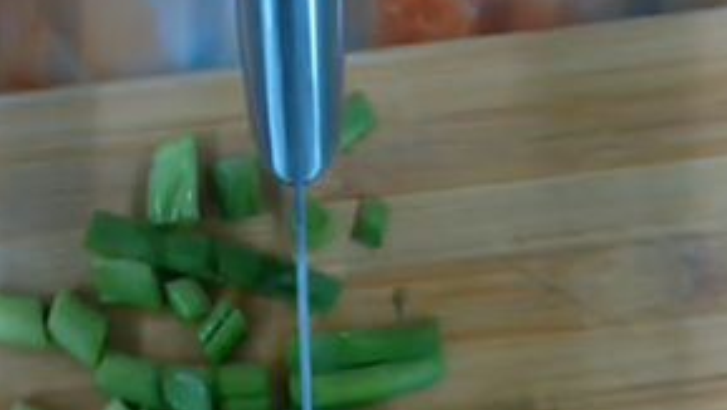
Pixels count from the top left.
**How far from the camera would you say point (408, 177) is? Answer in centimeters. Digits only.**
30.0

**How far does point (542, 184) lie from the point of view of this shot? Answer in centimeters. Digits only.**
30.0

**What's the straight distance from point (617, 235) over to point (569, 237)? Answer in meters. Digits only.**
0.012

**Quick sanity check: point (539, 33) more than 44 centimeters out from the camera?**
No.

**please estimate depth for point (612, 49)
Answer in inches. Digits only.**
11.9

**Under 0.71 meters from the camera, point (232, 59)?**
Yes.

